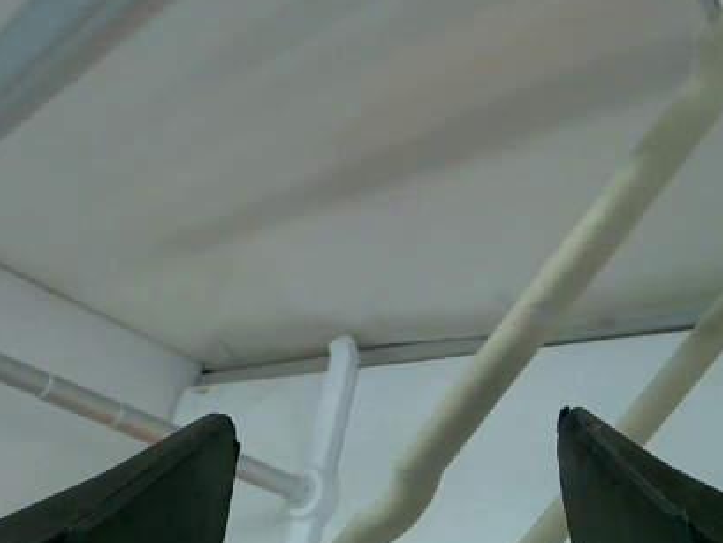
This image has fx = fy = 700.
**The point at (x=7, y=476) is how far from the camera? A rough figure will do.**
89 centimetres.

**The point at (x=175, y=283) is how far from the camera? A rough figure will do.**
84 centimetres.

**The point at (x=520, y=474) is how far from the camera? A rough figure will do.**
59 centimetres.

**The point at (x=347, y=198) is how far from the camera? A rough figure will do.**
58 centimetres.

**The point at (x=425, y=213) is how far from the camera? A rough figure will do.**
56 centimetres.

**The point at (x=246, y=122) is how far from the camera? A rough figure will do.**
54 centimetres.

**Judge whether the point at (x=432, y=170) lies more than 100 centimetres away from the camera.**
No.

